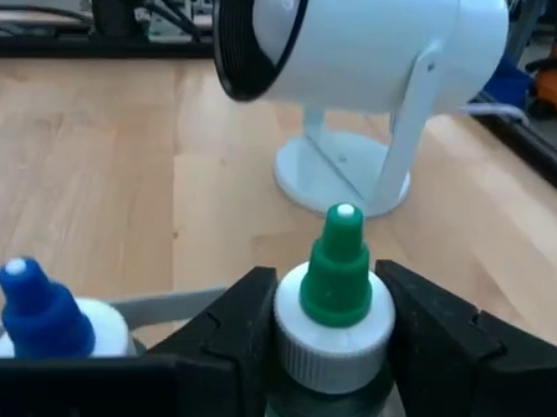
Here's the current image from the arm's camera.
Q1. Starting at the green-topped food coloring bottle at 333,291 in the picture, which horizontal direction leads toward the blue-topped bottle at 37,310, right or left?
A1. Left.

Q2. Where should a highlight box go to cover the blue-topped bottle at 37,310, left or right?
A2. Left.

